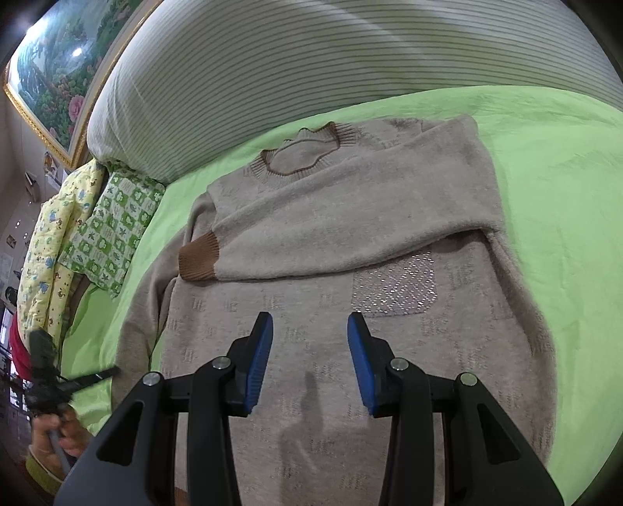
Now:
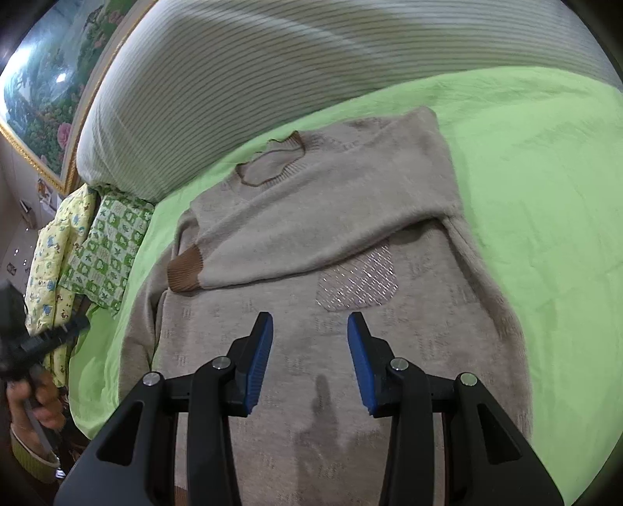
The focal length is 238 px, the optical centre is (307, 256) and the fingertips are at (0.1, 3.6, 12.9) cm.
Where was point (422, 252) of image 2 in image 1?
[464, 263]
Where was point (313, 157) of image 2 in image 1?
[349, 151]
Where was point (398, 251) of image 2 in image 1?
[439, 259]
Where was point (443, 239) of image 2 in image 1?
[485, 252]
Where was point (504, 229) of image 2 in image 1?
[540, 248]
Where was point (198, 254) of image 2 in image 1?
[214, 242]
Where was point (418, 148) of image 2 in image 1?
[461, 157]
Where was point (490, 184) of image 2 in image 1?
[528, 202]
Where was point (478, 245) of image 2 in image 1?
[518, 261]
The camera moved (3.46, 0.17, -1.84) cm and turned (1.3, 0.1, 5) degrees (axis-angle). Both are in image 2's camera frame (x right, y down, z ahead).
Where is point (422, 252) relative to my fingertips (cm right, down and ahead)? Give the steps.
Same point in image 1: (464, 263)
Lens distortion: too large to triangulate
Depth ≈ 18.9 cm
Right of the camera ≈ 9.9 cm
Down from the camera ≈ -0.4 cm
From the fingertips = (right, down, depth) - fingertips = (9.9, -0.4, 18.9) - (0.1, 3.6, 12.9) = (9.8, -4.0, 6.0) cm
Between the fingers? no
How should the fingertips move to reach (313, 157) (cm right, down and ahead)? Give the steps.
Same point in image 1: (349, 151)
Lens distortion: too large to triangulate
Depth ≈ 31.4 cm
Right of the camera ≈ 0.8 cm
Down from the camera ≈ -14.0 cm
From the fingertips = (right, down, depth) - fingertips = (0.8, -14.0, 31.4) - (0.1, 3.6, 12.9) = (0.7, -17.6, 18.5) cm
Between the fingers? no
